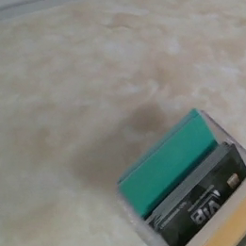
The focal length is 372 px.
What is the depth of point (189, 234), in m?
0.283
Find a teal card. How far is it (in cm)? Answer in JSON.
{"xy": [169, 162], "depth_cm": 29.4}
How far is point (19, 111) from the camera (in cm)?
40.1
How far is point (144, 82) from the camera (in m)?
0.417
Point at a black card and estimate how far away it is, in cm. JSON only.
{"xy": [204, 198], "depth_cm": 28.9}
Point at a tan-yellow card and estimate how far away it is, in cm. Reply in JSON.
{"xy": [227, 231], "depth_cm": 28.0}
